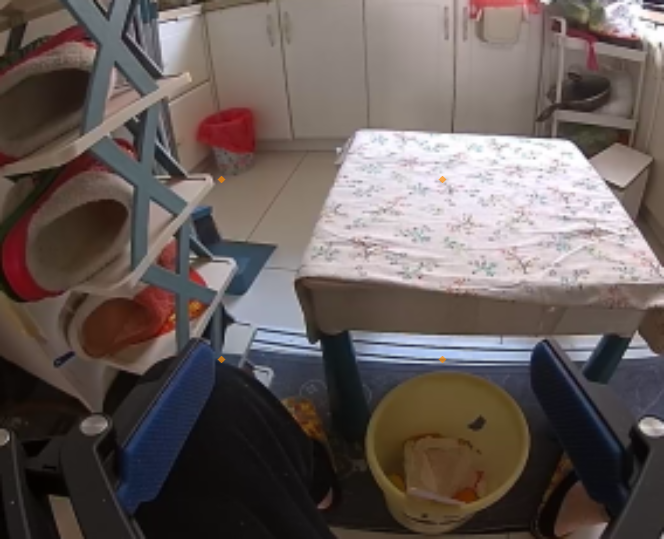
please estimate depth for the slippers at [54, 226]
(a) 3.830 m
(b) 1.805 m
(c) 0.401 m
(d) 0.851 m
c
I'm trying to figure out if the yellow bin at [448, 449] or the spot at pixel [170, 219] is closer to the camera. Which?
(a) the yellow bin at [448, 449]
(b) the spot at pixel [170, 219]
b
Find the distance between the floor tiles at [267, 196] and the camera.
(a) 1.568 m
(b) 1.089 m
a
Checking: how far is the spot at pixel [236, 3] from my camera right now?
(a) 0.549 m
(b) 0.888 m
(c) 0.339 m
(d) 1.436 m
d
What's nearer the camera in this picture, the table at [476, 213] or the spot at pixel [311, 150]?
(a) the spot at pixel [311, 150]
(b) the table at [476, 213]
b
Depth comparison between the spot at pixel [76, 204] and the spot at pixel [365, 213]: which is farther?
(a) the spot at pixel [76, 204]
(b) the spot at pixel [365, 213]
b
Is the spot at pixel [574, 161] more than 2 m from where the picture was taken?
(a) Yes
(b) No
b
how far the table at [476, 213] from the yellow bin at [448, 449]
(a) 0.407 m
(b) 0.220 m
a
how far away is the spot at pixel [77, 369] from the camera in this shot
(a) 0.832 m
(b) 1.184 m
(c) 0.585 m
c
